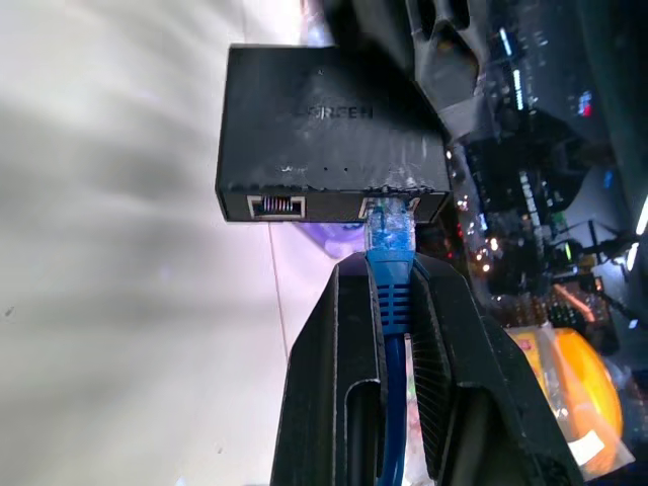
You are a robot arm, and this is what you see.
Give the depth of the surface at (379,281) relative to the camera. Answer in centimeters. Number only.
9
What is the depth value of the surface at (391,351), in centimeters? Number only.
8
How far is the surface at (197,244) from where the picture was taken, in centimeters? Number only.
24
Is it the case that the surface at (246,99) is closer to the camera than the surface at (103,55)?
Yes
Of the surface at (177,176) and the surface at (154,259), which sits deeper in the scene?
surface at (177,176)
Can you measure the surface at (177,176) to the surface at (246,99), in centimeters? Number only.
15
